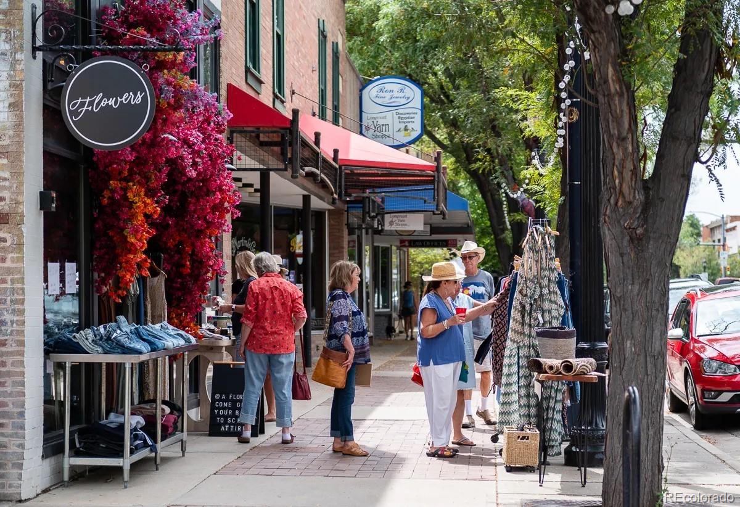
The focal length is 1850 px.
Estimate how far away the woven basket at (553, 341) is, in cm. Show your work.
Opposite edges: (537, 343), (576, 343)
Real size ~ 29.6 cm
Size in the image = 576 - 537 = 39 px
Depth = focal length * real size / size in the image = 1850 * 29.6 / 39 = 1404.1 cm
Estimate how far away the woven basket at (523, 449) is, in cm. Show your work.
Opposite edges: (524, 427), (524, 467)
Real size ~ 31.9 cm
Size in the image = 467 - 427 = 40 px
Depth = focal length * real size / size in the image = 1850 * 31.9 / 40 = 1475.4 cm
